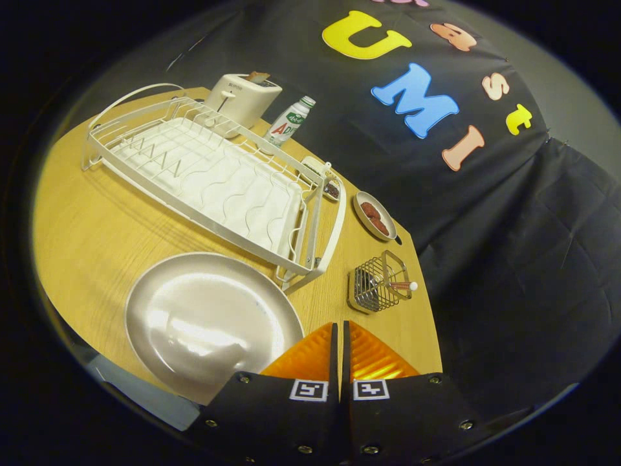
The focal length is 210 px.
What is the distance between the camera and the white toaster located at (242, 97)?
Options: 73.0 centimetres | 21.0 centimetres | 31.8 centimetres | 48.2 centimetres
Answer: 31.8 centimetres
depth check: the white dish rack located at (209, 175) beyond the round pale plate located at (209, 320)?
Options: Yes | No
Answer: Yes
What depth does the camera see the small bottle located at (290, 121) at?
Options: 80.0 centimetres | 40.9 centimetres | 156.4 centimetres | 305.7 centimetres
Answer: 40.9 centimetres
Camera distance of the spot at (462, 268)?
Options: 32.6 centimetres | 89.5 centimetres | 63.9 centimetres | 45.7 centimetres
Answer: 89.5 centimetres
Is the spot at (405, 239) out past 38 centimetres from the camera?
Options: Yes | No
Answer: Yes
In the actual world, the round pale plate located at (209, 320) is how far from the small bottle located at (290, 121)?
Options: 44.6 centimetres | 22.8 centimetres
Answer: 44.6 centimetres
